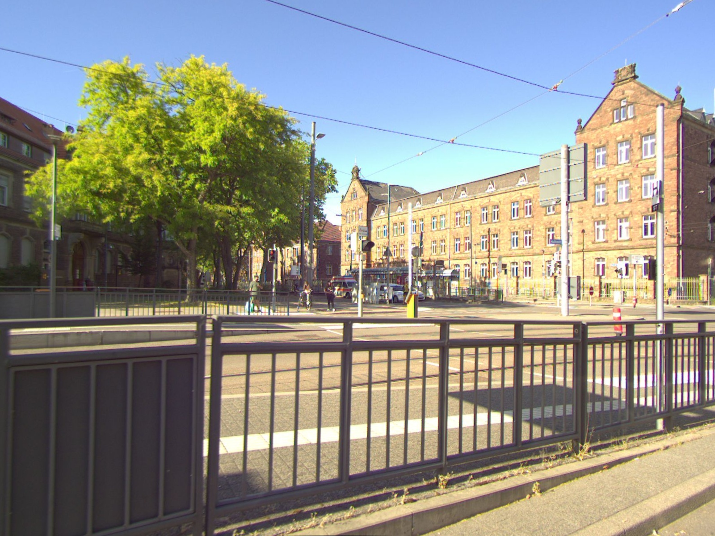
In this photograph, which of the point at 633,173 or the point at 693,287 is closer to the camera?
the point at 693,287

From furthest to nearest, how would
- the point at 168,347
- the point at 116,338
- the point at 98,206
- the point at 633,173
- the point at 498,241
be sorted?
the point at 498,241
the point at 633,173
the point at 98,206
the point at 116,338
the point at 168,347

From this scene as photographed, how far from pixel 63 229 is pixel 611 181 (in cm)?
5541

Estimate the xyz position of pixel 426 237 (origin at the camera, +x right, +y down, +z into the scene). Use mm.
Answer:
(11156, -4735, 72571)

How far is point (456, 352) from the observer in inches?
354

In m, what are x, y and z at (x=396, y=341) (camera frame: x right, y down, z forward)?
(0.91, 1.67, 10.41)

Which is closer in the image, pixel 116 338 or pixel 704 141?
pixel 704 141

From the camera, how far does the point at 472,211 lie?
6444cm

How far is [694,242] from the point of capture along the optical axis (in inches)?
1765

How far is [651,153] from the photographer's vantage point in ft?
14.2

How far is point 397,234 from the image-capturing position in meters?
78.7

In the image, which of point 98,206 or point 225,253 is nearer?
point 98,206

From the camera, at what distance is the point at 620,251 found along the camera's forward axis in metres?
46.2

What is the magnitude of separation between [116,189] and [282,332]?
45.1ft

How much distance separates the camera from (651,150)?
4.32 meters

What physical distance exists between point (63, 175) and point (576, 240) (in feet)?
159

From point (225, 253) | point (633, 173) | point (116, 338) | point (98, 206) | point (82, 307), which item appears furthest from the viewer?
point (633, 173)

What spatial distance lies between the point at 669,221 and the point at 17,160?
58.6m

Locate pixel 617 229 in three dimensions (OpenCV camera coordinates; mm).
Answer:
(27219, -3835, 47315)

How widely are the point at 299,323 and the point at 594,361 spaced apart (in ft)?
26.4

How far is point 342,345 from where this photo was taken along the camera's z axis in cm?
973

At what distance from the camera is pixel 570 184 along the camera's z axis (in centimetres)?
1943

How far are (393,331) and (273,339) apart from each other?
3589 mm
